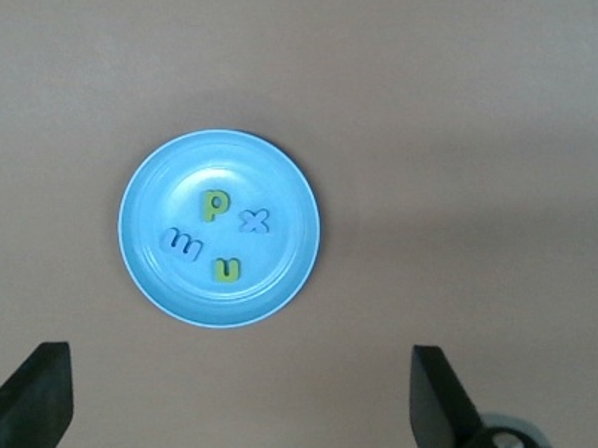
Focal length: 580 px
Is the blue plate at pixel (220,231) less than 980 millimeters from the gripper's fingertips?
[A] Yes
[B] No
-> A
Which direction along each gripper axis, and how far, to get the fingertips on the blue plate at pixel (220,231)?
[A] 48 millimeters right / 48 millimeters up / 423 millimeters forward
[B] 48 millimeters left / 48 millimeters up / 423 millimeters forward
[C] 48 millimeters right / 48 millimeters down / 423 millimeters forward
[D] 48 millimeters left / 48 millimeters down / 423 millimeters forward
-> D
